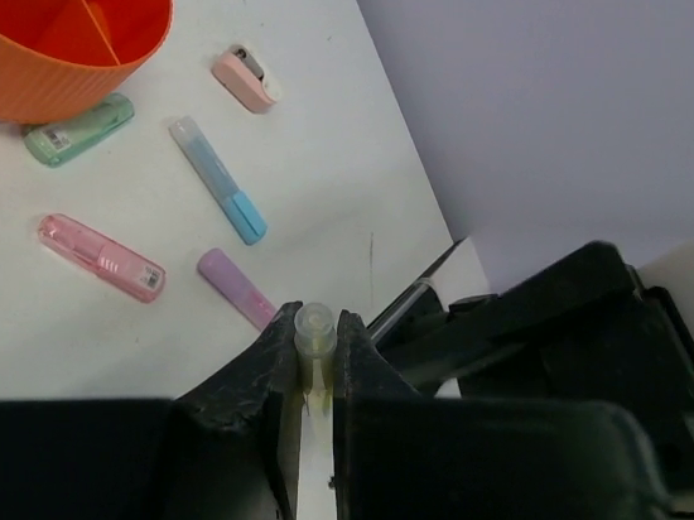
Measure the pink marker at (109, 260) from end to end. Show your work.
Physical span ≈ 8.4 cm
Edge pixels: (41, 222), (161, 289)
Span in pixels = sqrt((161 - 41)^2 + (289 - 222)^2) = 137 px
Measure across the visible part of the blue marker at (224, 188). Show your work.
Physical span ≈ 11.5 cm
Edge pixels: (178, 120), (259, 239)
Span in pixels = sqrt((259 - 178)^2 + (239 - 120)^2) = 144 px
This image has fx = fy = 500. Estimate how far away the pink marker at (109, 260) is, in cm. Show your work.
Depth = focal length * physical span / span in pixels = 500 * 8.4 / 137 = 30.7 cm
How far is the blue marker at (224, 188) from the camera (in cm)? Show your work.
Depth = focal length * physical span / span in pixels = 500 * 11.5 / 144 = 39.9 cm
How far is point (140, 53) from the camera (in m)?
0.296
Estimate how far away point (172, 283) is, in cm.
36.5
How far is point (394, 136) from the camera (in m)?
0.713
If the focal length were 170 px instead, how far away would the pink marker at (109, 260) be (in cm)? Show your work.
Depth = focal length * physical span / span in pixels = 170 * 8.4 / 137 = 10.4 cm
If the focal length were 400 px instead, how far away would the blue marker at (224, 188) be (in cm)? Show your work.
Depth = focal length * physical span / span in pixels = 400 * 11.5 / 144 = 31.9 cm
